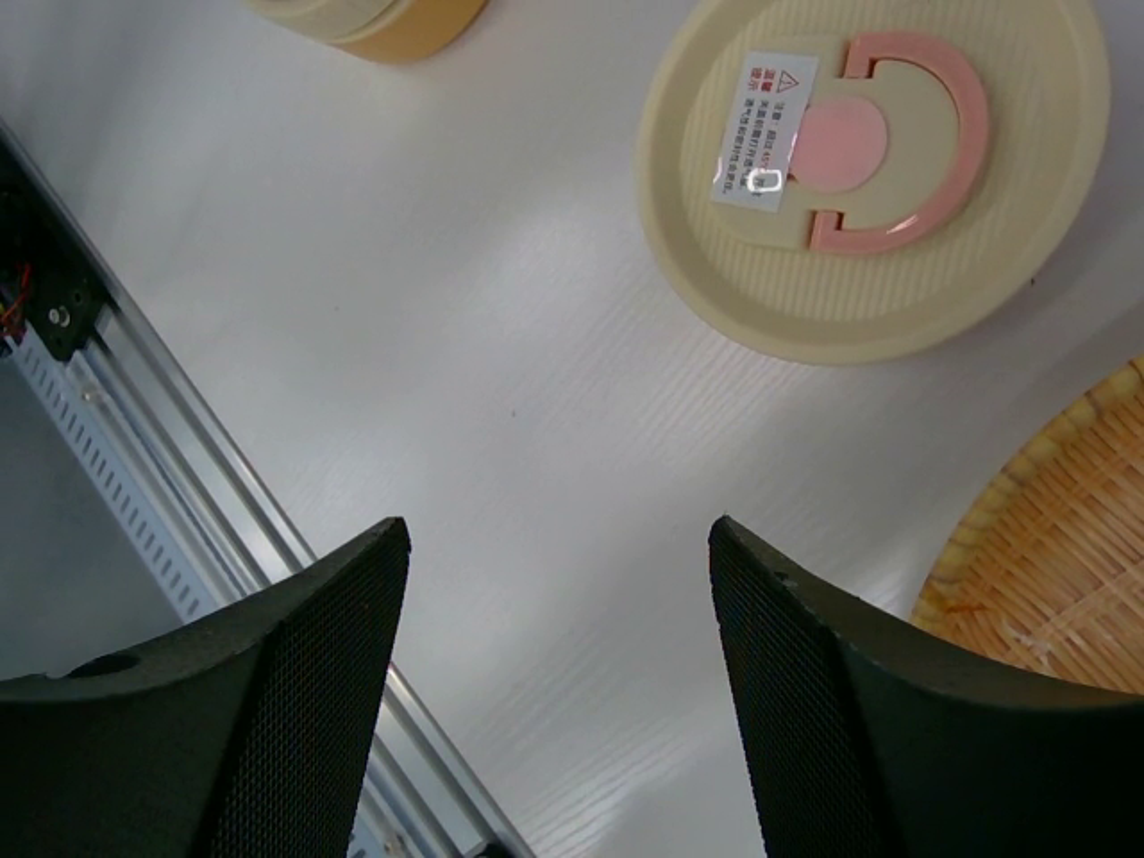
> How wide should I open the fingers to get around the small white rectangular sticker in inches? Just the number.
0.7
> What is the longest measurement of the small white rectangular sticker in inches? Just the number.
1.6
> Camera-to-round cream plastic lid near (796, 302) range in inches? Just the number.
7.7
